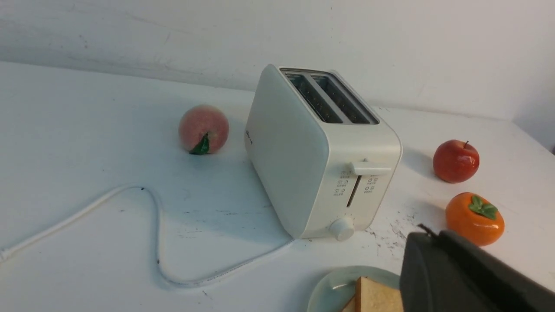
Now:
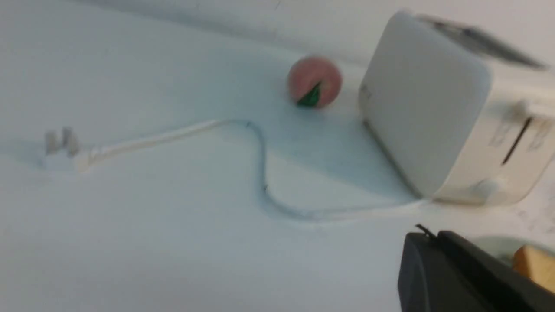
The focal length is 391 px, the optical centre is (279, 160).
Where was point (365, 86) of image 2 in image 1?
[249, 131]
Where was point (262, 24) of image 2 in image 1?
[156, 65]
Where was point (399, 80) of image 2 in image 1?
[271, 134]
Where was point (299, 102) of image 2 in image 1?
[191, 152]
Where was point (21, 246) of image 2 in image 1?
out of view
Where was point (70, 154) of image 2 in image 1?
out of view
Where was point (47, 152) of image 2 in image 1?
out of view
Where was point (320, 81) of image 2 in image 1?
[207, 132]
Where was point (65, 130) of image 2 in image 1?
out of view
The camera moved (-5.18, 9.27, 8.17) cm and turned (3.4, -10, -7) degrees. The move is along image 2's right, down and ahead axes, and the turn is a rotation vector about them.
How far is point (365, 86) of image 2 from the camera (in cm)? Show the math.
Same point in image 1: (249, 131)
Lens distortion: small
Corrected for the turn = (249, 131) rotated by (-3.4, 10, 7) degrees = (320, 155)
Disparity in y = 155 - 86 = 69 px
Pixels from centre = 155 - 160 = -5 px
Depth = (focal length * move down - pixels from centre * move ahead) / disparity = (391 * 9.27 - (-5) * 8.17) / 69 = (3624.57 - (-40.85)) / 69 = 3665.42 / 69 = 53.1 cm
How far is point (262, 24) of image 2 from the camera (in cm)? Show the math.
Same point in image 1: (156, 65)
Lens distortion: small
Corrected for the turn = (156, 65) rotated by (-3.4, 10, 7) degrees = (239, 83)
Disparity in y = 83 - 24 = 59 px
Pixels from centre = 83 - 160 = -77 px
Depth = (focal length * move down - pixels from centre * move ahead) / disparity = (391 * 9.27 - (-77) * 8.17) / 59 = (3624.57 - (-629.09)) / 59 = 4253.66 / 59 = 72.1 cm
